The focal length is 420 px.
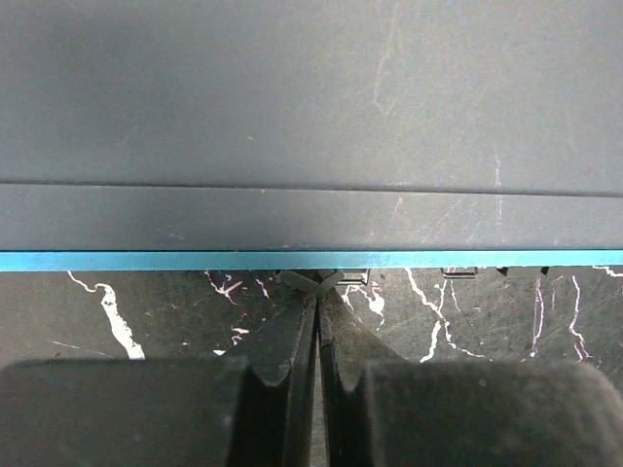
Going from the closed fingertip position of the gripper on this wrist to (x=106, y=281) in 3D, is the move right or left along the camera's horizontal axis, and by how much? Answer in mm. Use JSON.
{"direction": "left", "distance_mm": 71}

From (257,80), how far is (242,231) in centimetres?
3.3

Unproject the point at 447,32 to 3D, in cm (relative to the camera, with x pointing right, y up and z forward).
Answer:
(2.9, 4.3, 8.9)

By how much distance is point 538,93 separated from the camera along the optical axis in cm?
9.6

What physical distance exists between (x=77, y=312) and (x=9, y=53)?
0.092 m

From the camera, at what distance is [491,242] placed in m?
0.108

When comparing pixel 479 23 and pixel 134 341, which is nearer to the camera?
pixel 479 23

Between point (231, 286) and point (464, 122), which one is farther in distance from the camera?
point (231, 286)

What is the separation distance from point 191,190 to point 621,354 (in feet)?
0.683

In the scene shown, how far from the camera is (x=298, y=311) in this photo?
0.359 feet

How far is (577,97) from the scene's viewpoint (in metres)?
0.097

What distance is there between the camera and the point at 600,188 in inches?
4.22

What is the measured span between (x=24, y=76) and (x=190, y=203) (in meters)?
0.039

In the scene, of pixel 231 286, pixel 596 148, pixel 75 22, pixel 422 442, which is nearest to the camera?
pixel 422 442

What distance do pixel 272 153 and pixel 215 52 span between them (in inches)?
0.91

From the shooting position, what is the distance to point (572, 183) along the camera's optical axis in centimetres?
10.5

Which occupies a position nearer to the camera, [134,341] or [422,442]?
[422,442]

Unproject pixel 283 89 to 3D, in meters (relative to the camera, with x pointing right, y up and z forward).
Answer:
(-0.006, 0.030, 0.089)

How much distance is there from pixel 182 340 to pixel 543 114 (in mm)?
135

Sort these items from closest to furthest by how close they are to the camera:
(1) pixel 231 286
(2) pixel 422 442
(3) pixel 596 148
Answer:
(2) pixel 422 442 < (3) pixel 596 148 < (1) pixel 231 286

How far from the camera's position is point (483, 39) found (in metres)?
0.090

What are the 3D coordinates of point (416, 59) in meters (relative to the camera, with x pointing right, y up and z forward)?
(0.023, 0.037, 0.090)

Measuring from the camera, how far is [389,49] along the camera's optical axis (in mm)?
88

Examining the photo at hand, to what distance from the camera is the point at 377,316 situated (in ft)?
0.537

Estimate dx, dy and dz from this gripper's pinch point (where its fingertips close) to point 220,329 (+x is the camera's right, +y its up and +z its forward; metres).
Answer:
(-0.035, -0.016, 0.007)

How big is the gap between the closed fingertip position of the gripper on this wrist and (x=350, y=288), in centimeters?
1.5

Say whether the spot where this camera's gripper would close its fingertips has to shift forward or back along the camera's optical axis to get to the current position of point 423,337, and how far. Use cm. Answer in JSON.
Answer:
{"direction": "forward", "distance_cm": 2.1}
